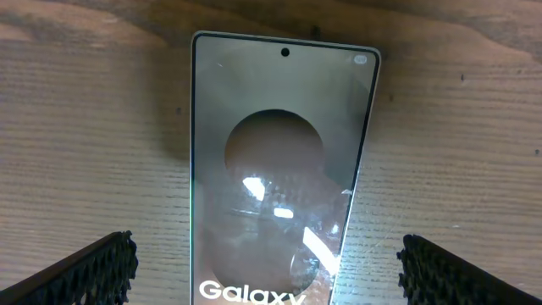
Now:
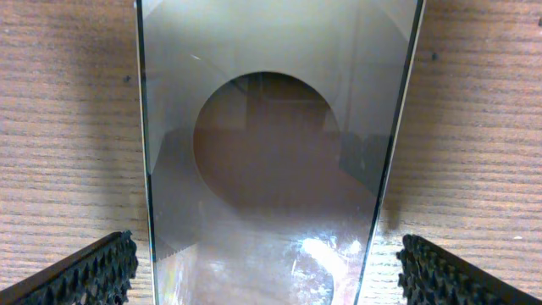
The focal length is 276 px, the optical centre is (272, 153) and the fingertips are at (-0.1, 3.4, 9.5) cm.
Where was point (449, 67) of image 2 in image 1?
[401, 106]
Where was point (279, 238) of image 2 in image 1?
[281, 221]
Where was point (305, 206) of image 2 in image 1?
[299, 199]
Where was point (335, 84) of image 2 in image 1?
[321, 118]
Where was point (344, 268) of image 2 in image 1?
[327, 245]
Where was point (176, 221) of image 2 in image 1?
[209, 208]
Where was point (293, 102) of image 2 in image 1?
[293, 129]
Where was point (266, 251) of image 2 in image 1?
[272, 231]
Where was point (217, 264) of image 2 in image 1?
[236, 240]
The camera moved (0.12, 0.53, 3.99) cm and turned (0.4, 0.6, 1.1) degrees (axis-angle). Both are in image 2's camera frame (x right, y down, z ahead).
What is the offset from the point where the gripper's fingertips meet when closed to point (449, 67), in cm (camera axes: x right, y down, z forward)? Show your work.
Match in image 1: (401, 106)
Lens distortion: small
Without the rotation = (401, 106) rotated by (-0.4, -0.6, -1.1) degrees = (396, 106)
Disparity in x = 396 - 449 = -53 px
Pixels from centre = 396 - 272 = 124 px
Depth = (focal length * move right - pixels from centre * move ahead) / disparity = (276 * 0.12 - 124 * 3.99) / (-53) = (33.12 - 494.76) / (-53) = -461.64 / (-53) = 8.7 cm
Right of the camera = (x - centre x) * depth / focal length = (449 - 272) * 8.7 / 276 = 5.6 cm
Down from the camera = (y - centre y) * depth / focal length = (67 - 153) * 8.7 / 276 = -2.7 cm
From the fingertips = (right, down, depth) - fingertips = (5.6, -2.7, 8.7) - (-0.1, 3.4, 9.5) = (5.7, -6.1, -0.8) cm
Would closing now pinch that exact spot? no
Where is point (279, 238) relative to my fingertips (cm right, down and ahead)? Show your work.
Match in image 1: (281, 221)
Lens distortion: small
Without the rotation = (281, 221) rotated by (-0.4, -0.6, -1.1) degrees = (279, 223)
Disparity in y = 223 - 238 = -15 px
Pixels from centre = 223 - 153 = 70 px
Depth = (focal length * move down - pixels from centre * move ahead) / disparity = (276 * 0.53 - 70 * 3.99) / (-15) = (146.28 - 279.3) / (-15) = -133.02 / (-15) = 8.9 cm
Right of the camera = (x - centre x) * depth / focal length = (279 - 272) * 8.9 / 276 = 0.2 cm
Down from the camera = (y - centre y) * depth / focal length = (238 - 153) * 8.9 / 276 = 2.7 cm
From the fingertips = (right, down, depth) - fingertips = (0.2, 2.7, 8.9) - (-0.1, 3.4, 9.5) = (0.3, -0.7, -0.6) cm
Would closing now pinch that exact spot? yes
